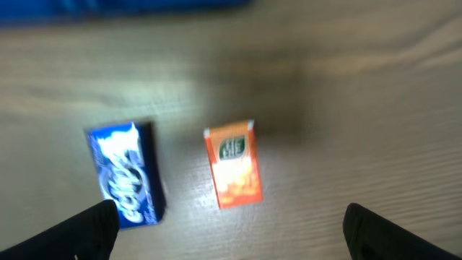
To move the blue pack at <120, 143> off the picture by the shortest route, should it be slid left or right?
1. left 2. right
1
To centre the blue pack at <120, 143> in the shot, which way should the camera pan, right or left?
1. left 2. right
1
